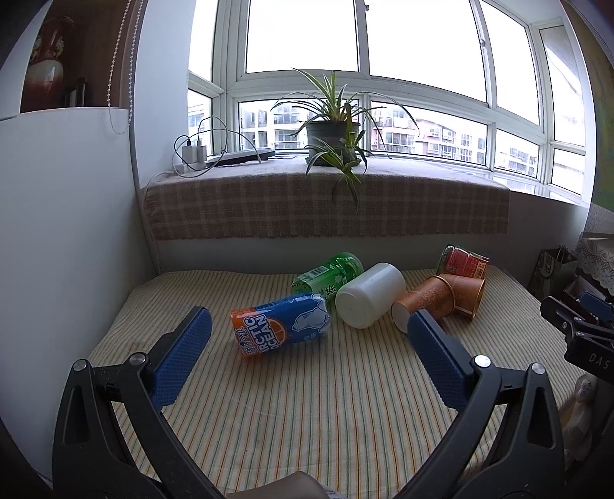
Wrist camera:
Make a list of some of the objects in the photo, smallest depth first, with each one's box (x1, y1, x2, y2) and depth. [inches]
blue and orange bottle: [230, 293, 331, 357]; 11.0 in
white plastic container: [335, 263, 406, 329]; 11.9 in
brown paper cup: [391, 276, 455, 334]; 11.9 in
brown paper cup: [440, 274, 485, 320]; 12.1 in
green plastic bottle: [291, 252, 364, 301]; 14.2 in
plaid cloth: [144, 157, 510, 240]; 18.2 in
potted spider plant: [271, 69, 418, 166]; 19.8 in
white power adapter: [182, 140, 198, 164]; 23.4 in
white power adapter: [196, 139, 207, 163]; 24.7 in

